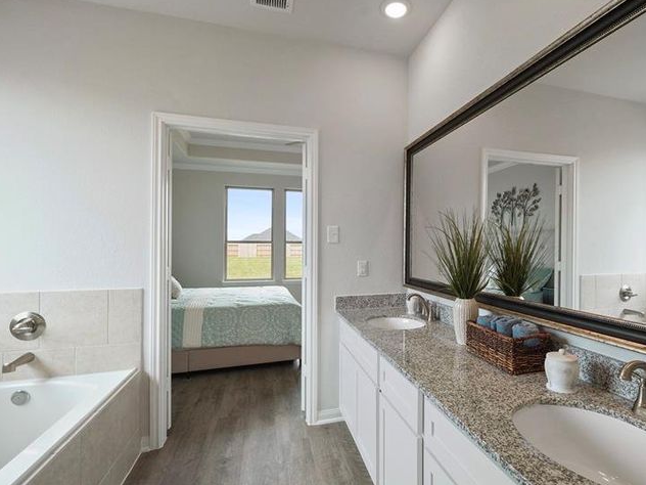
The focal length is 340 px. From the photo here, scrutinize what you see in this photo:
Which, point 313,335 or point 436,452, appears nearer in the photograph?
point 436,452

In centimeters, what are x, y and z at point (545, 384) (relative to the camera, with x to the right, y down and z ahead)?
(77, 49, 106)

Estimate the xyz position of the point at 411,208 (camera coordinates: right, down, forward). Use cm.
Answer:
(68, -25, 246)

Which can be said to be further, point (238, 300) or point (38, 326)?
point (238, 300)

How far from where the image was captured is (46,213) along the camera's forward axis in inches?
90.2

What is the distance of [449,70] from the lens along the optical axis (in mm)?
1987

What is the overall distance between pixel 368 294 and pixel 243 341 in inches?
62.3

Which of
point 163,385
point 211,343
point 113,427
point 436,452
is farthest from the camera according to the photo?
point 211,343

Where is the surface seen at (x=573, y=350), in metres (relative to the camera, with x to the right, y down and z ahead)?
(0.93, 0.40, 1.12)

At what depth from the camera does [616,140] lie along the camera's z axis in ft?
3.32

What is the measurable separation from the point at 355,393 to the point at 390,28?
2348 millimetres

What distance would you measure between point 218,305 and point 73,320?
140 centimetres

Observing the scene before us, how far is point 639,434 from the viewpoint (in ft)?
2.51

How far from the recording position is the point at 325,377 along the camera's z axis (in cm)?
249

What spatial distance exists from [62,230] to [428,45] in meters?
2.56

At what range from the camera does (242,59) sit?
2.46 metres

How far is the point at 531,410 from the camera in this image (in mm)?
936

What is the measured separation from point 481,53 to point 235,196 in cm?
499

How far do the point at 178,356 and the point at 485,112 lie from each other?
129 inches

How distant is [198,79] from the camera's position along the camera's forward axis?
2.42 metres

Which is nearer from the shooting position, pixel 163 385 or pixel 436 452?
pixel 436 452

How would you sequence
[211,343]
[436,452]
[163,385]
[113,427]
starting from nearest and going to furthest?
[436,452], [113,427], [163,385], [211,343]

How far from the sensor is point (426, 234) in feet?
7.37
